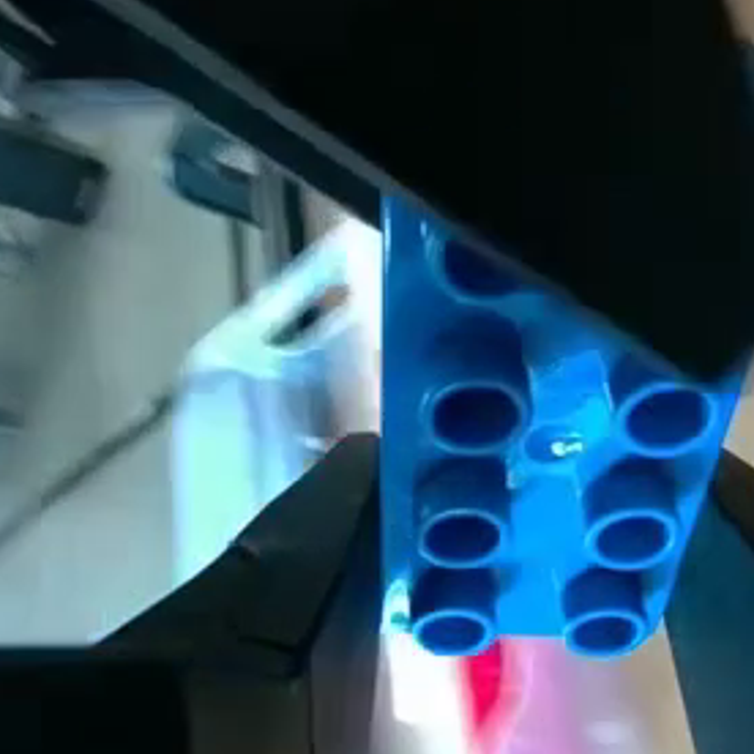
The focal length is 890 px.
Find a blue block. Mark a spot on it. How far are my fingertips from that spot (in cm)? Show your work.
Where the fingertips would meet: at (522, 479), depth ≈ 11.0 cm
Blue block: at (547, 441), depth ≈ 8.1 cm
Forward = object depth - fingertip depth = 8.1 - 11.0 = -2.9 cm
Right of the fingertips ≈ 0.0 cm
Down from the fingertips ≈ -0.8 cm
Distance = √(forward² + right² + down²) = √((-2.9)² + 0.0² + (-0.8)²) = 3.0 cm
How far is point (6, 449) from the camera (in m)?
3.61
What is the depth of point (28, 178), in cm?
341.7
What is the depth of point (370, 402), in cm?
41.0
